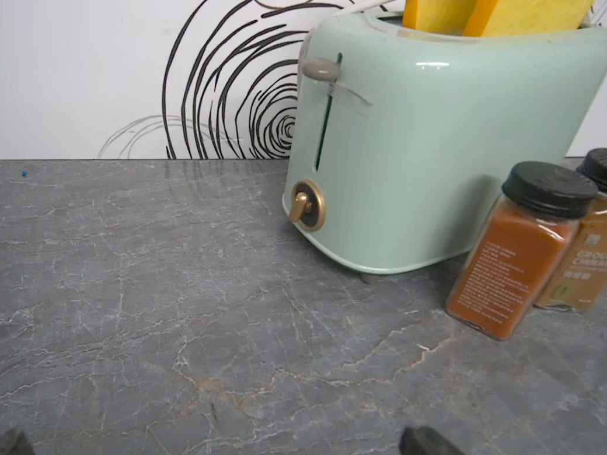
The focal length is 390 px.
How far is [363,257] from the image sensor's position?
301mm

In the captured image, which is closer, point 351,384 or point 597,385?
point 351,384

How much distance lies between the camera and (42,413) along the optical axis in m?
0.193

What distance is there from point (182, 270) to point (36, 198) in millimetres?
180

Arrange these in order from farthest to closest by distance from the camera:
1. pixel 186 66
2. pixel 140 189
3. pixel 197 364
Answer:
pixel 186 66
pixel 140 189
pixel 197 364

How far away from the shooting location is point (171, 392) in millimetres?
220

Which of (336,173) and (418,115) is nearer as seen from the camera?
(418,115)

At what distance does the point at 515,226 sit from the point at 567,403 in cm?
10.3

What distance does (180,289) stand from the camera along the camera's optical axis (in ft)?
0.928

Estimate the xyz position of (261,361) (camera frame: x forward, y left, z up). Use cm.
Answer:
(24.9, 2.8, -8.0)

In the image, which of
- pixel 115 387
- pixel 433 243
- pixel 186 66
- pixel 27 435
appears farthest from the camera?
pixel 186 66

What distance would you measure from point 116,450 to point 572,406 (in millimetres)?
262

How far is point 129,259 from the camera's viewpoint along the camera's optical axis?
0.298m

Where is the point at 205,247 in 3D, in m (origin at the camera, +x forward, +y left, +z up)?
(0.325, 0.086, -0.016)

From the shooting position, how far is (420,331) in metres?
0.294

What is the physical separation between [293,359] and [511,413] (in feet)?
0.411

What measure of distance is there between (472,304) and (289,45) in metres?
0.313

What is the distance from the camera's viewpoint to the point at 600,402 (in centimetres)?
27.8

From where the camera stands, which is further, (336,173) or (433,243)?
(433,243)

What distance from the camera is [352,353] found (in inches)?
10.58

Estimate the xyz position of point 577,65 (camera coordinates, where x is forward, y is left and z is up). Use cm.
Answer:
(30.3, -17.3, 10.0)

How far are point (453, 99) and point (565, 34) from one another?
0.353 feet

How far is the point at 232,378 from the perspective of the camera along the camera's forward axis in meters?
0.236
